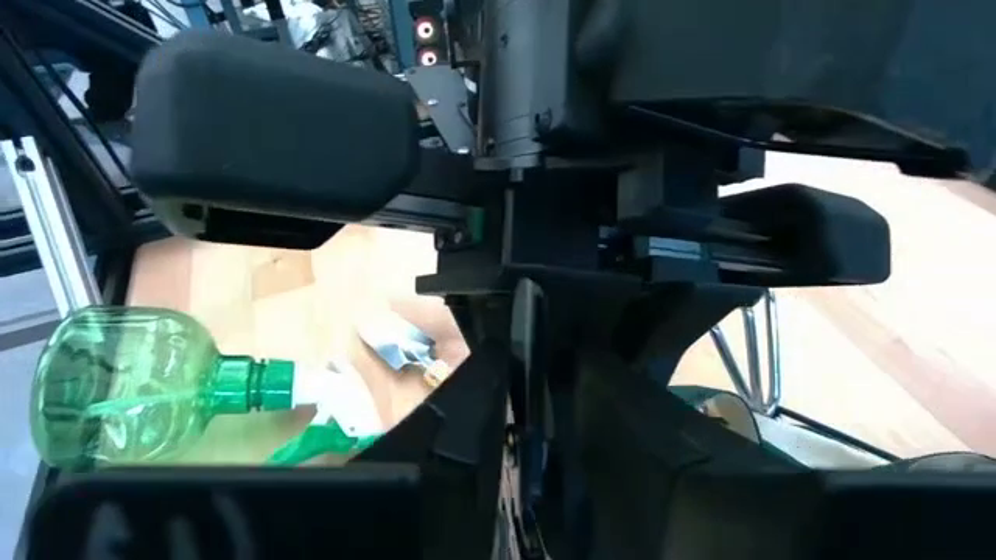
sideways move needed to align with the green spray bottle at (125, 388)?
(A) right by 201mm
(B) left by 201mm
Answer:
B
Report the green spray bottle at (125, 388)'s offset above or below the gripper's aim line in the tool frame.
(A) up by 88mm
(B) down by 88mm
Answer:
B
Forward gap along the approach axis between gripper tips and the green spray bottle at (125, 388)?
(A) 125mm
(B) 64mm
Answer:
A
